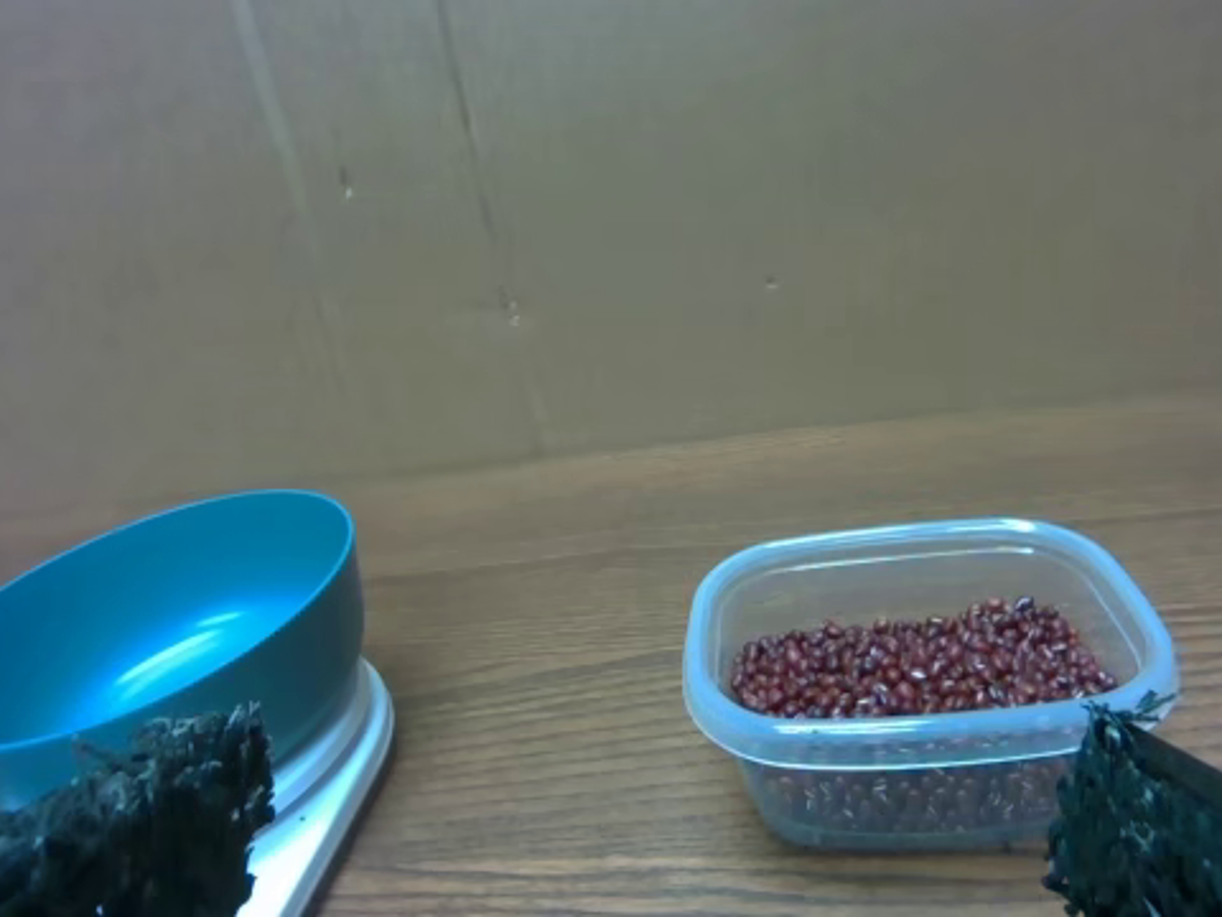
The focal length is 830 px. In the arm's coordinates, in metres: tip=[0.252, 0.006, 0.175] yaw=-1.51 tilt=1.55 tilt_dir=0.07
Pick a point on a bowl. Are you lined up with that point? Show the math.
Bowl: at (192, 615)
Spot straight below the gripper: below the picture
Offset right in the picture: about -0.263 m
Offset up in the picture: about 0.255 m
Picture right, in the arm's axes = (cos(yaw), sin(yaw)) = (cos(-1.51), sin(-1.51)) = (0.061, -0.998)
Picture up, in the arm's axes = (-sin(yaw), cos(yaw)) = (0.998, 0.061)
Move = offset right * picture right + offset up * picture up = -0.263 * (0.061, -0.998) + 0.255 * (0.998, 0.061) = (0.238, 0.278) m
New position = tip + move = (0.252, 0.006) + (0.238, 0.278) = (0.490, 0.284) m
Length of the move = sqrt(0.238^2 + 0.278^2) = 0.366 m
Lined up (within 0.02 m)? 0.366 >= 0.02, so no
